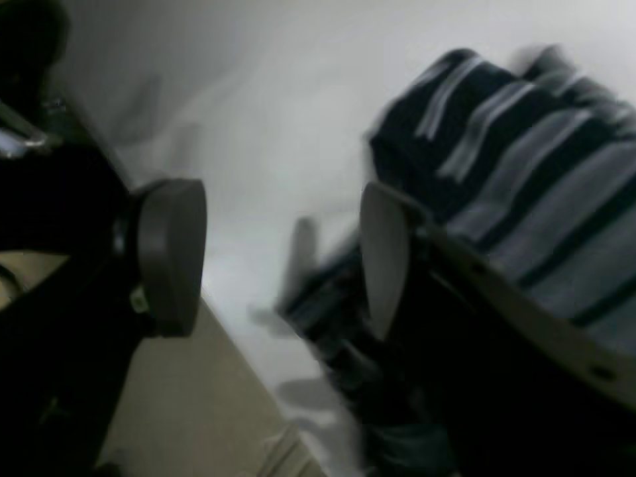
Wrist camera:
The z-distance from the camera to point <278, 61> is 29.6 centimetres.
Going straight from point <326, 261> to point <462, 120> covers 13.0 centimetres.
Between point <313, 224> and point <173, 146>, the one that comes first in depth is point <313, 224>.
Of point <299, 246> and point <462, 120>, the camera is farther from point <299, 246>.
Looking through the camera, point <251, 269> is about 31.7 centimetres away.
Looking through the camera, point <326, 261> is about 28.0 centimetres away.
The vector from point <278, 61> to point <251, 269> has a length of 17.5 centimetres.
The actual distance between point <173, 146> and point <299, 246> is close to 18.5 centimetres.
